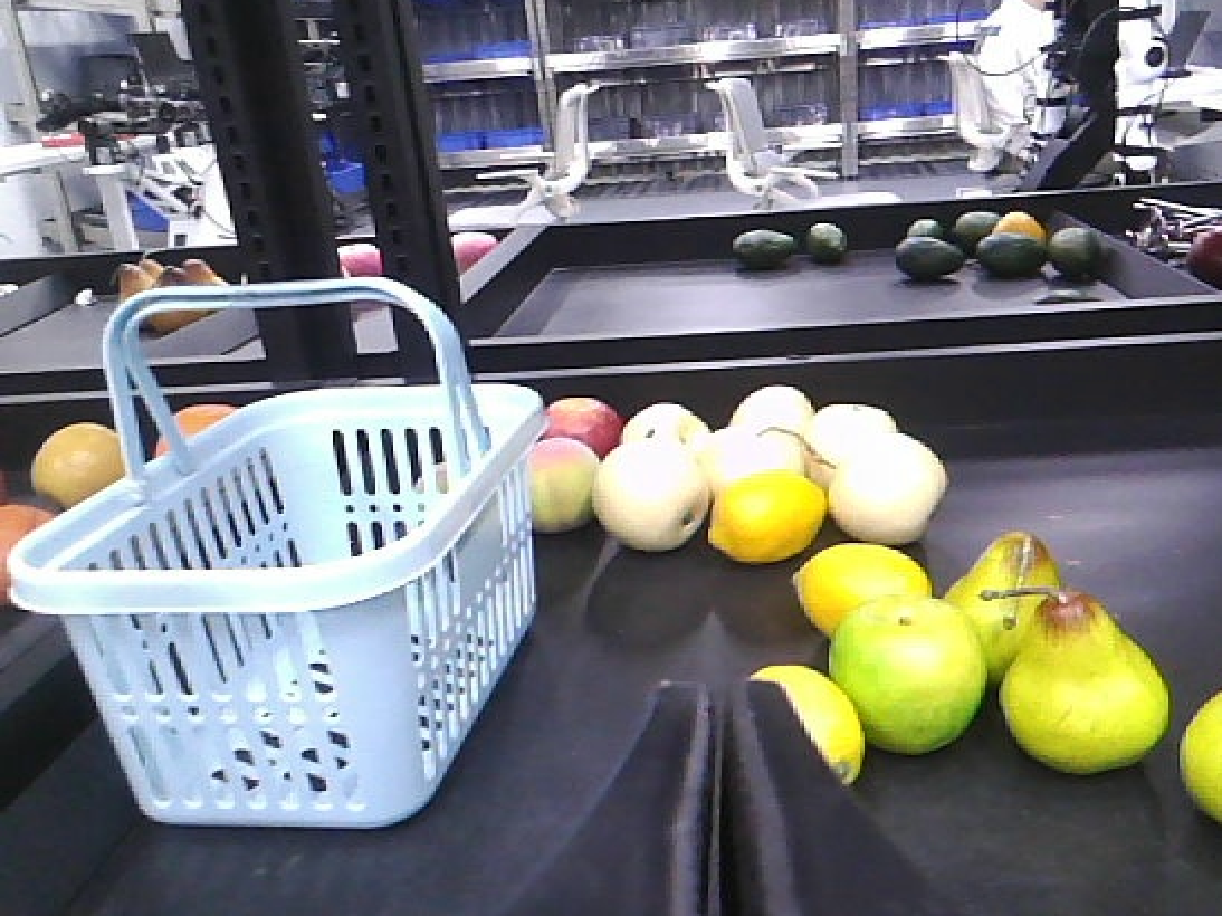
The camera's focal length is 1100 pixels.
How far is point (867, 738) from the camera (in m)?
0.563
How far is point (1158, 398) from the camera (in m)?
1.007
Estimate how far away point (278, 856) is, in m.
0.534
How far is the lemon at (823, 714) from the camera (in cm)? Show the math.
True span ≈ 6.1 cm
Edges: (782, 666), (861, 758)
Span in pixels = √((861 - 782)² + (758 - 666)²) = 121 px
Depth = focal length × true span / span in pixels = 1100 × 6.1 / 121 = 55.5 cm
